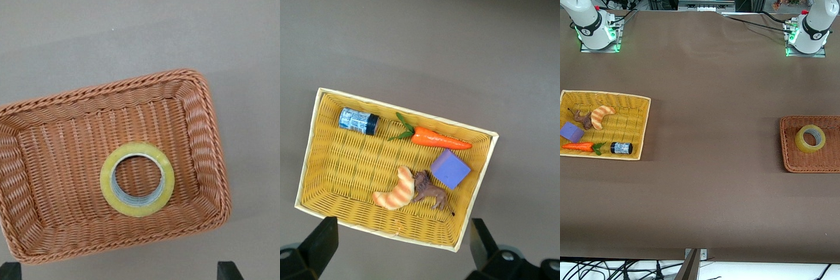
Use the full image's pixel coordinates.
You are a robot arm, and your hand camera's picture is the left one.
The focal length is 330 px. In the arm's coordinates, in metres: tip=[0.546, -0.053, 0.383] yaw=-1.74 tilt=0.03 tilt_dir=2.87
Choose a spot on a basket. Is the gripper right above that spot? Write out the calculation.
Basket: pixel (2, 183)
Spot straight below the gripper: (136, 154)
Offset right in the picture ≈ -0.199 m
Offset up in the picture ≈ -0.032 m
Picture right, in the arm's axes = (cos(yaw), sin(yaw)) = (cos(-1.74), sin(-1.74)) = (-0.168, -0.986)
Picture up, in the arm's axes = (-sin(yaw), cos(yaw)) = (0.986, -0.168)
Move = offset right × picture right + offset up × picture up = -0.199 × (-0.168, -0.986) + (-0.032) × (0.986, -0.168) = (0.002, 0.202) m
Goal = tip + move = (0.546, -0.053) + (0.002, 0.202) = (0.548, 0.149) m
Distance to move = √(0.002² + 0.202²) = 0.202 m
Lined up (within 0.02 m)? 0.202 ≥ 0.02, so no
